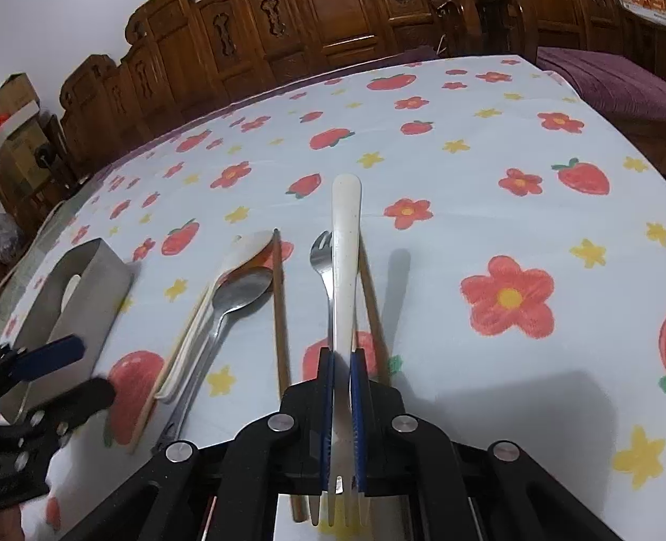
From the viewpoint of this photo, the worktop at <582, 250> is 161 mm away.
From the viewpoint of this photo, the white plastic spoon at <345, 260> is 132 mm away.
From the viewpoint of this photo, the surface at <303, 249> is 239 mm away.
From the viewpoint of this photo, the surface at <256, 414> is 162 mm away.
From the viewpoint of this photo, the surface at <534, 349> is 137 mm away.
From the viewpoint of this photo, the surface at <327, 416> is 85 mm away.
